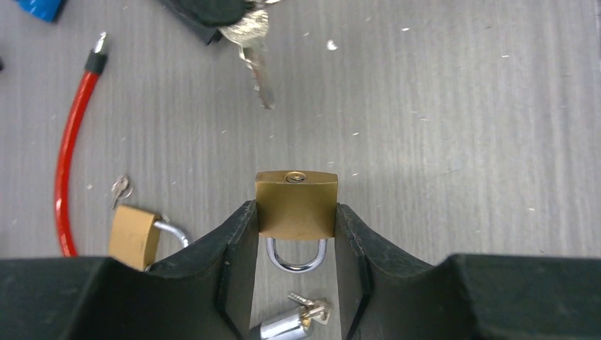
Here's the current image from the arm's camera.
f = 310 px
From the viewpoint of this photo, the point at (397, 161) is 25.1 centimetres away.
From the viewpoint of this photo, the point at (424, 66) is 24.7 centimetres away.
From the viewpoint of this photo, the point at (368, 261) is 7.7 centimetres away.
